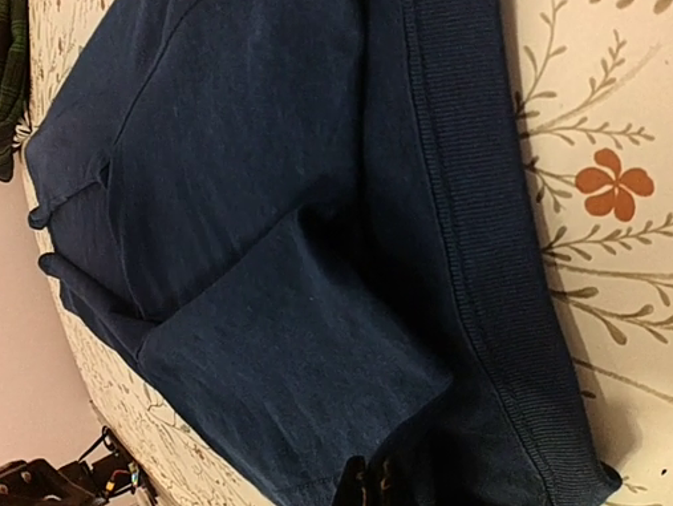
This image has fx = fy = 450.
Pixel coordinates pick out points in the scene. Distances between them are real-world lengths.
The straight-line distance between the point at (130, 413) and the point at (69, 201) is 27.0 centimeters.
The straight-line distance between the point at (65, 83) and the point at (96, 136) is 7.5 centimeters.
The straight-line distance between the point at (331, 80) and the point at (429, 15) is 3.2 centimeters.
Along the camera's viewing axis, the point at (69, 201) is 35.8 centimeters out.
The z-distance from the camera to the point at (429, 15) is 8.4 centimeters.
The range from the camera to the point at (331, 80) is 10.7 centimeters.
